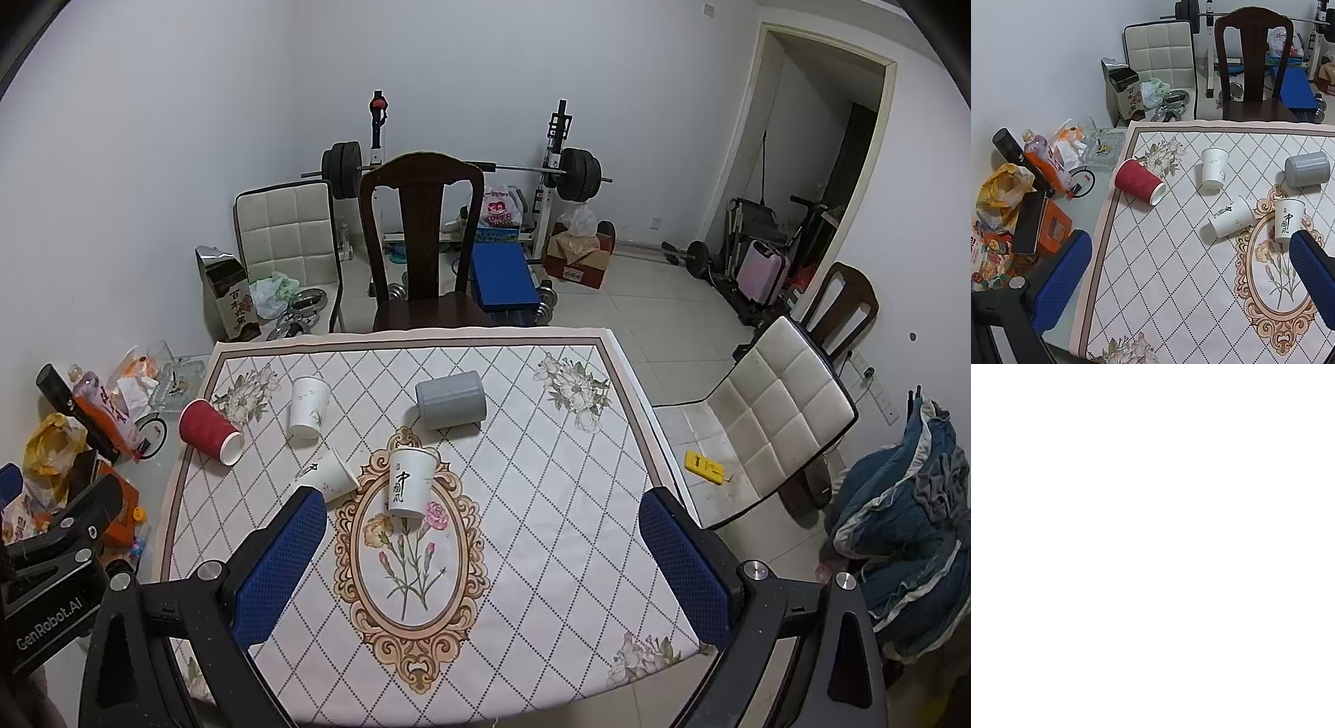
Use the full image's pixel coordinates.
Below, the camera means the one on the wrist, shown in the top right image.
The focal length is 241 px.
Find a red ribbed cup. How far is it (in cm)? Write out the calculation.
Pixel: (1139, 182)
Edges: (1118, 168), (1160, 199)
Apparent size = √((1160 − 1118)² + (199 − 168)²) = 52 px
Real size ≈ 12.7 cm
Distance = focal length × real size ÷ apparent size = 241 × 12.7 ÷ 52 = 58.9 cm
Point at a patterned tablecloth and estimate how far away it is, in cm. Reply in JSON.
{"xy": [1172, 287], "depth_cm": 45.7}
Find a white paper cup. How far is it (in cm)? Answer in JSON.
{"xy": [1231, 217], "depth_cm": 48.9}
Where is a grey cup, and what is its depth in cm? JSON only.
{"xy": [1307, 168], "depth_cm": 53.1}
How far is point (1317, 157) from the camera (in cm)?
53.9
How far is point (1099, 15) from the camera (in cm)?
95.2
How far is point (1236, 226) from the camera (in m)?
0.492
